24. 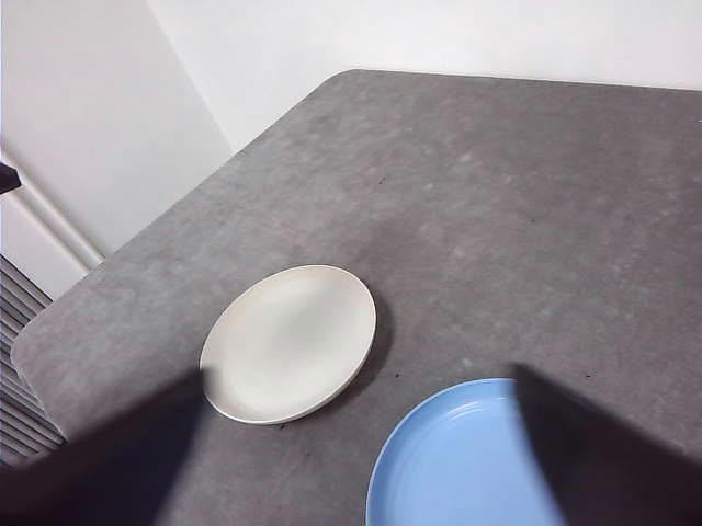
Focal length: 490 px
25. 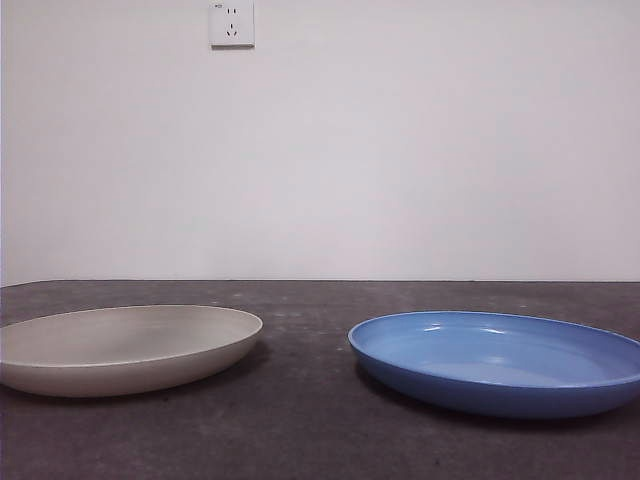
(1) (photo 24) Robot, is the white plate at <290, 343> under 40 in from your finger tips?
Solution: Yes
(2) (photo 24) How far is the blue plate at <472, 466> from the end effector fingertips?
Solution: ~12.3 in
